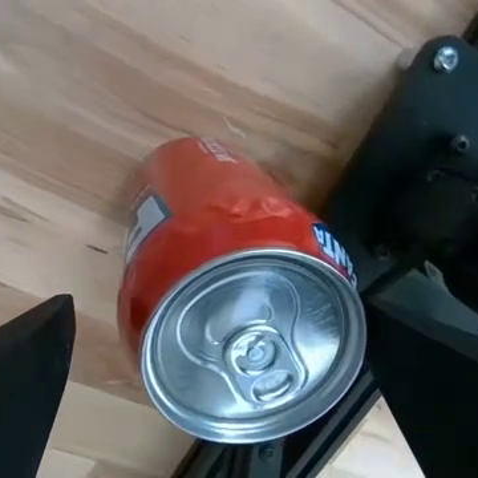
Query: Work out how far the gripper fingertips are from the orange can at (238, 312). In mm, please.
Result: The straight-line distance between the gripper tips and the orange can at (238, 312) is 7 millimetres.
